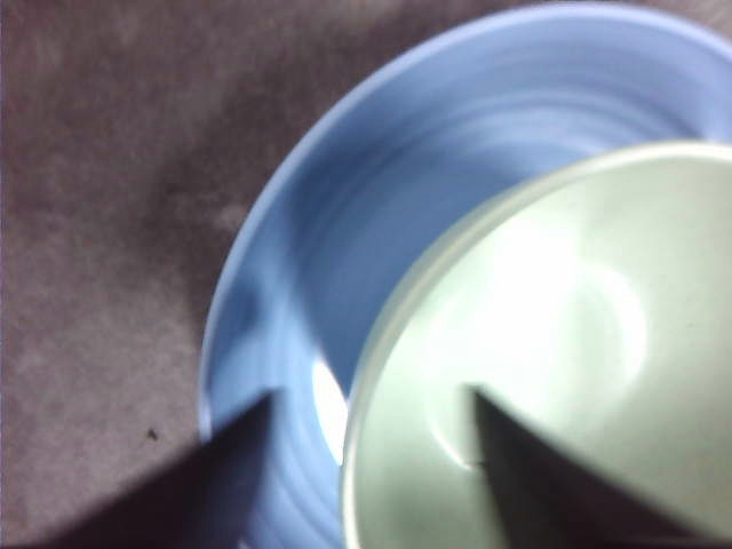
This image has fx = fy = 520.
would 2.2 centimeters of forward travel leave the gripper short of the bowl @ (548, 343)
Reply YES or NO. YES
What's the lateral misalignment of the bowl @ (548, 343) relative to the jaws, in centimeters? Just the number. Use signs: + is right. 5.3
